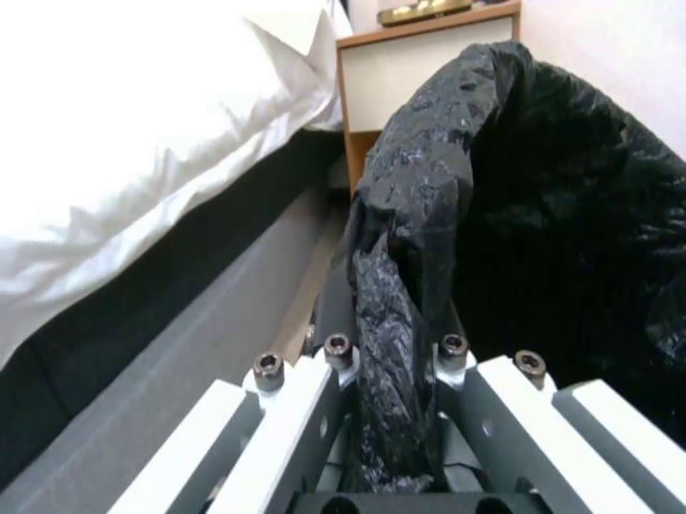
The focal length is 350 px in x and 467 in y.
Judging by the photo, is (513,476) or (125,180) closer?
(513,476)

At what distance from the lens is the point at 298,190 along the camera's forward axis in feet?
2.90

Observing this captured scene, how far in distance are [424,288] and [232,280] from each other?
23.75 inches

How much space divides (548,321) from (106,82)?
476mm

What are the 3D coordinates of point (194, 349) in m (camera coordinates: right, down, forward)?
(-0.242, 0.107, 0.563)

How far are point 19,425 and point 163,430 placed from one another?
169mm

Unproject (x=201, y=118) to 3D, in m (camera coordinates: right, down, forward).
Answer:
(-0.206, -0.154, 0.501)

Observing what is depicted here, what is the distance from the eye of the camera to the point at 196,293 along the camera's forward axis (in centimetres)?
58.5

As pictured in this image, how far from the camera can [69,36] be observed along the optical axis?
1.235 ft

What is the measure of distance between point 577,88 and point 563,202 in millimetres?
48

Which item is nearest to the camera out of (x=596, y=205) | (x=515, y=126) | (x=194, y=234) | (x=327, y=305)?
(x=327, y=305)

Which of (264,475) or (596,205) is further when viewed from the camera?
(596,205)

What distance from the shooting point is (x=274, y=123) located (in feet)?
2.15

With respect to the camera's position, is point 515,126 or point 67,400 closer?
point 515,126

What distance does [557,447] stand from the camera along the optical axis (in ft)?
0.21

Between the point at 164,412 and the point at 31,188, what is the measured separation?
0.941 ft

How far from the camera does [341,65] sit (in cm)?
82.6

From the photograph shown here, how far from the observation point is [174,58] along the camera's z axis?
1.551 feet

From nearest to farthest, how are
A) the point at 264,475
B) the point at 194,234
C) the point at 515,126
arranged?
the point at 264,475
the point at 515,126
the point at 194,234

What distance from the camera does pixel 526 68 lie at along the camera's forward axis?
0.15m

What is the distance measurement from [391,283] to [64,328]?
17.77 inches

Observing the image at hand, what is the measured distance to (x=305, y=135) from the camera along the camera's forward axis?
2.917 feet

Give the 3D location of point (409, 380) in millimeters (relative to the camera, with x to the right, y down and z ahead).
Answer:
(16, 22, 86)
